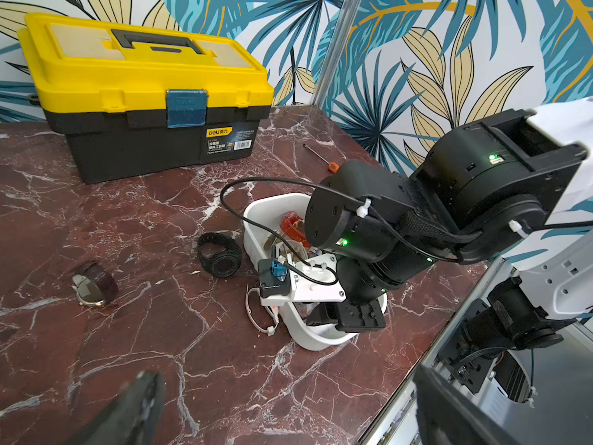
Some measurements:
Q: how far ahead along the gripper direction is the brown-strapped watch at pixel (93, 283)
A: ~0.172 meters
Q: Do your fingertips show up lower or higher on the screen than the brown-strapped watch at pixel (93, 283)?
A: lower
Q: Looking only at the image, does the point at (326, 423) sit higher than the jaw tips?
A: no
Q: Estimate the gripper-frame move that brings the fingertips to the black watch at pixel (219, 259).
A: 0.099 meters left; 0.115 meters down; 0.259 meters forward
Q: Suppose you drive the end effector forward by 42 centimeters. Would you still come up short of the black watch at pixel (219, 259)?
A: no
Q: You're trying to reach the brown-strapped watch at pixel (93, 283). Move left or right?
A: left
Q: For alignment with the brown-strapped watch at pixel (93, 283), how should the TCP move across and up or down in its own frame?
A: 0.215 meters left; 0.089 meters down
